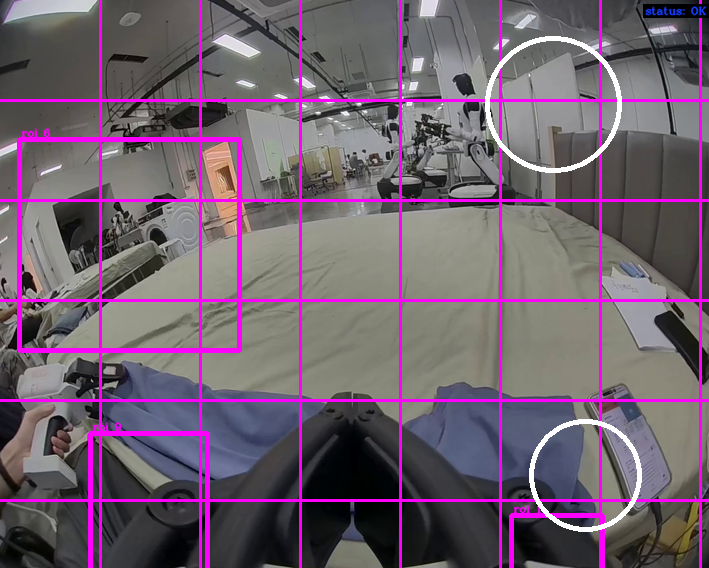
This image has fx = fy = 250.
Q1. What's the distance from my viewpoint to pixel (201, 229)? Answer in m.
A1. 2.8 m

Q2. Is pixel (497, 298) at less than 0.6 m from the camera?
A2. yes

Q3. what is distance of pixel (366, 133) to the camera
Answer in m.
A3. 7.1 m

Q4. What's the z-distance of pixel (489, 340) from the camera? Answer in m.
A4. 0.3 m

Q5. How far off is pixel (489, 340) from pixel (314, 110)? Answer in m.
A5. 9.2 m

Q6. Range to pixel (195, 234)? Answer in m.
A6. 2.7 m

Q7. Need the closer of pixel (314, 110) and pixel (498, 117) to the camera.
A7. pixel (498, 117)

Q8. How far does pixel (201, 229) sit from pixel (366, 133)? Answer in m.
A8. 6.4 m

